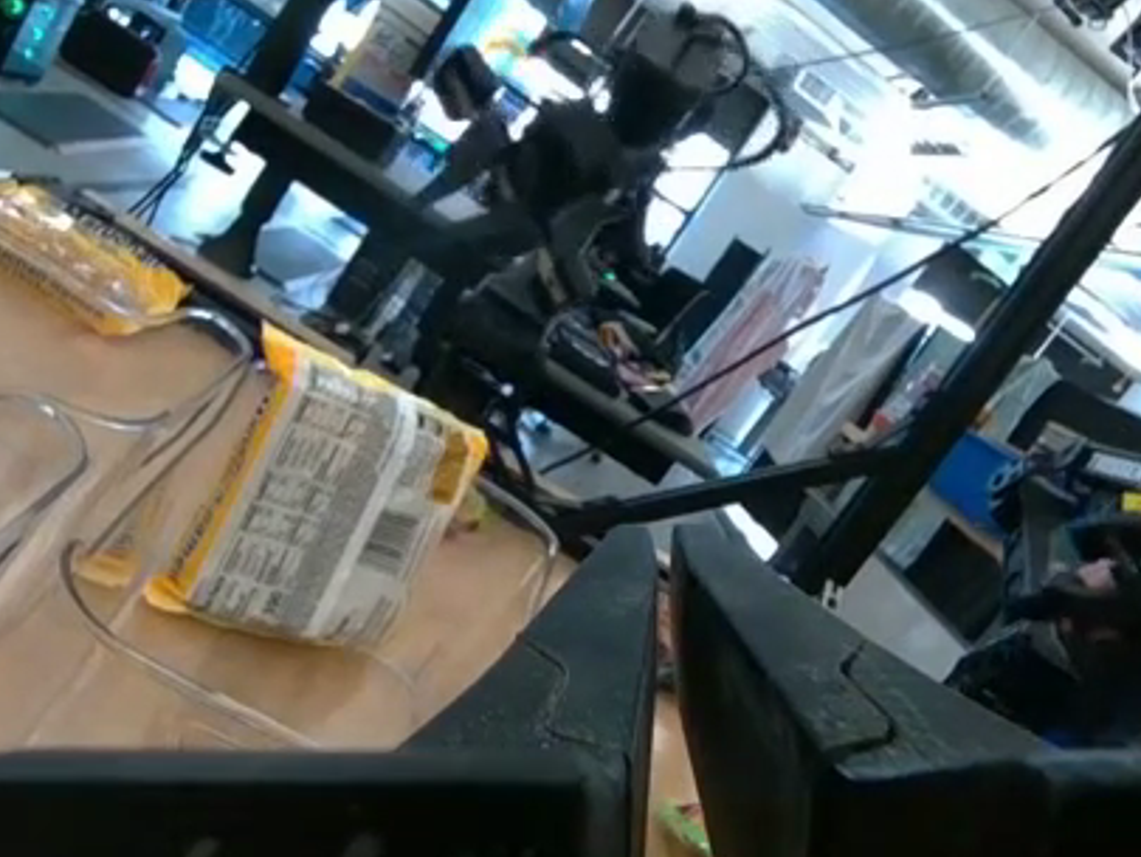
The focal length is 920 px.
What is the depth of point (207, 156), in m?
1.200
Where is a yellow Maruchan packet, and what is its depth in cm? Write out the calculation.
Pixel: (322, 520)
Opposite edges: (265, 632), (381, 378)
Size in pixels = sqrt((381 - 265)**2 + (632 - 378)**2) = 279 px
Physical size ~ 11.3 cm
Depth = focal length * physical size / size in pixels = 920 * 11.3 / 279 = 37.3 cm
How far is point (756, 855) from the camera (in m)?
0.072
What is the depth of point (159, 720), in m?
0.333
